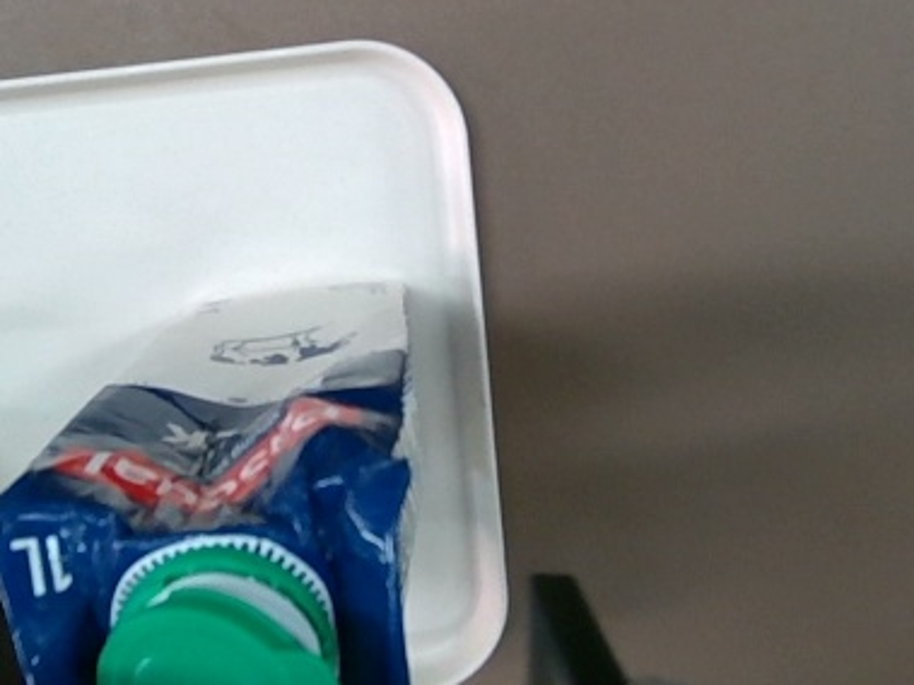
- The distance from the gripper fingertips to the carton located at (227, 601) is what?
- about 5.2 centimetres
